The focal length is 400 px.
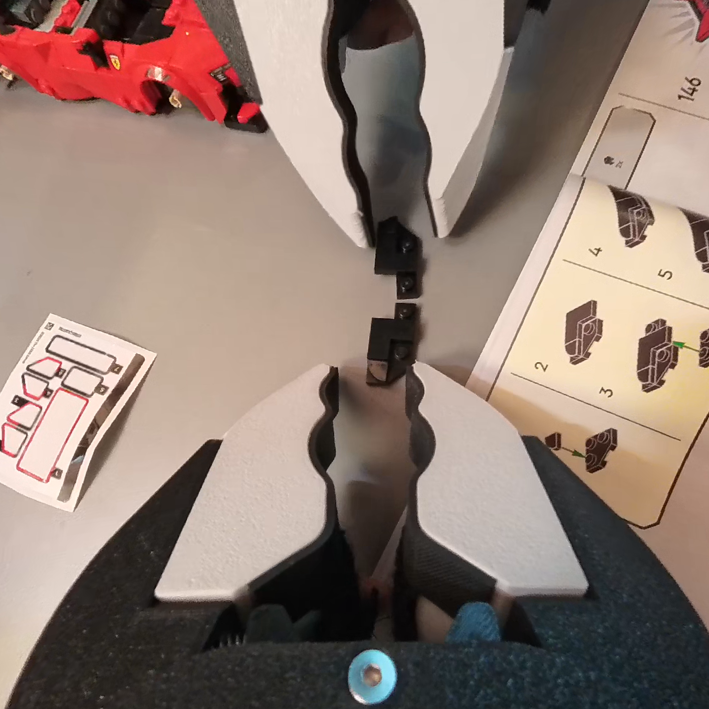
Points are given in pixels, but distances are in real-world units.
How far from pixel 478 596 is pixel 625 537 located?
0.094 ft

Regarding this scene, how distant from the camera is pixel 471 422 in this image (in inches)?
3.80

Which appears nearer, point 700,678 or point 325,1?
point 700,678

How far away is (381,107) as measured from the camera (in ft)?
0.62

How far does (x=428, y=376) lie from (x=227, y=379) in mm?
80

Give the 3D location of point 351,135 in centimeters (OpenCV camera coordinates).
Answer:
(0.0, -6.8, 13.6)

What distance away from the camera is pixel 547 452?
8.6 centimetres

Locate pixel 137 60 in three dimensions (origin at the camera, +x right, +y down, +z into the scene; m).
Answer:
(-0.085, -0.114, 0.178)

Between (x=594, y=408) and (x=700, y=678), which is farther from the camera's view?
(x=594, y=408)

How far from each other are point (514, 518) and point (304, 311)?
4.45 inches

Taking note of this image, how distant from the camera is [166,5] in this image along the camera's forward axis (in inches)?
7.56

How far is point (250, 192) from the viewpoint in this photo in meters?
0.18

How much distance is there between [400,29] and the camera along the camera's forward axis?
15.6cm

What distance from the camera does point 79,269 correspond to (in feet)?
0.60

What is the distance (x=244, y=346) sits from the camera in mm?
160

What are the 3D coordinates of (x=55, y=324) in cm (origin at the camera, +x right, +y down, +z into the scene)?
(-12.3, -1.0, 17.5)

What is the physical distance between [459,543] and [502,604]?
1.1 cm

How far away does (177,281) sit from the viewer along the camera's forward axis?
0.571ft

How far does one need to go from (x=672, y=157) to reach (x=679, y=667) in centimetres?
17.8
